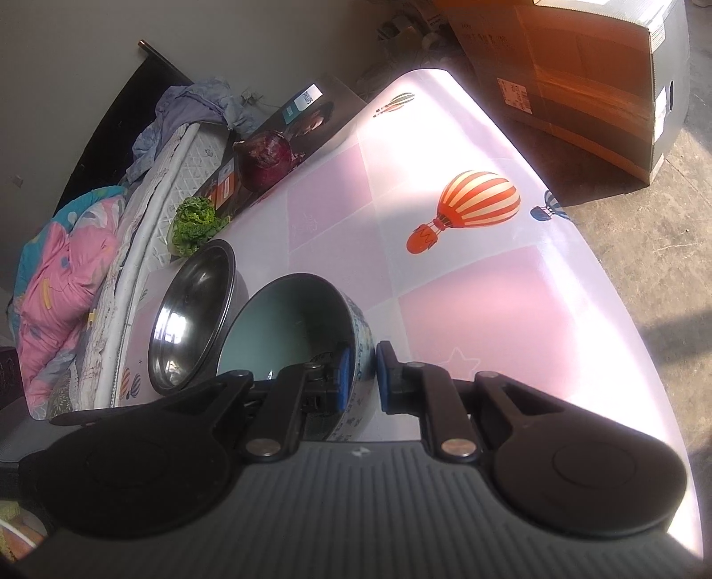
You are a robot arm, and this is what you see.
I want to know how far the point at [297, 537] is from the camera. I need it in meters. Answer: 0.035 m.
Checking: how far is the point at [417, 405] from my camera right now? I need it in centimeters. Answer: 9.3 cm.
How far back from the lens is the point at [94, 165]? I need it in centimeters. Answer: 147.2 cm.
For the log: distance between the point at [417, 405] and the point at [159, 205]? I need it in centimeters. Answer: 101.6 cm.
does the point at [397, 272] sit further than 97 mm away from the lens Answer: Yes.
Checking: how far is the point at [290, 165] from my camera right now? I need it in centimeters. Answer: 49.6 cm.
